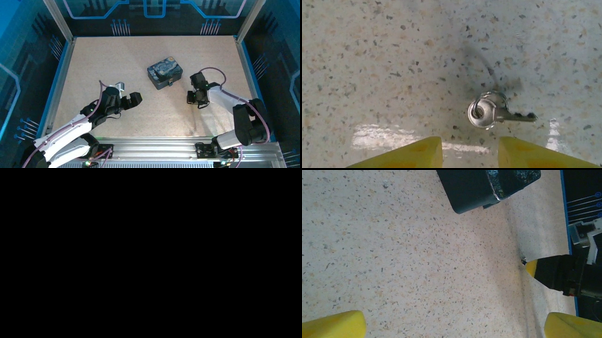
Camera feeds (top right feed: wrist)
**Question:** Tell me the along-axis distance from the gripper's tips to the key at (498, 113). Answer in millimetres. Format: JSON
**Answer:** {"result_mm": 15}

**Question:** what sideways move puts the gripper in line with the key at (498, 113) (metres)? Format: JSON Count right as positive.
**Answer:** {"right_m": 0.013}

